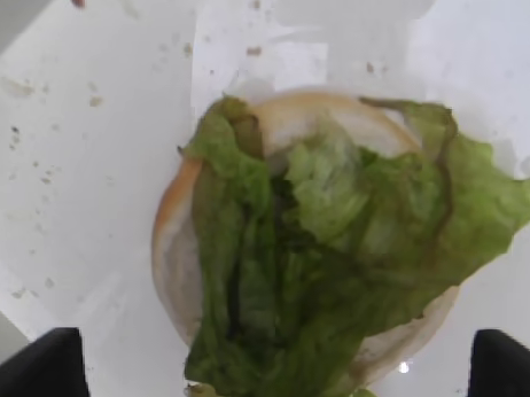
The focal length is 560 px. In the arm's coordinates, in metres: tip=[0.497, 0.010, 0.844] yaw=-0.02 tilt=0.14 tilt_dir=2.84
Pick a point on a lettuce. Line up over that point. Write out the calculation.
Lettuce: at (332, 293)
Spot straight below the gripper: (290, 315)
Error right in the picture ≈ 0.010 m
Error up in the picture ≈ 0.006 m
Picture right, in the arm's axes = (cos(yaw), sin(yaw)) = (cos(-0.02), sin(-0.02)) = (1.000, -0.020)
Picture up, in the arm's axes = (-sin(yaw), cos(yaw)) = (0.020, 1.000)
Move = error right * picture right + error up * picture up = 0.010 * (1.000, -0.020) + 0.006 * (0.020, 1.000) = (0.010, 0.006) m
Goal = tip + move = (0.497, 0.010) + (0.010, 0.006) = (0.507, 0.016) m
Length of the move = sqrt(0.010^2 + 0.006^2) = 0.012 m
Lined up before the move (within 0.02 m)? 0.012 < 0.02, so yes
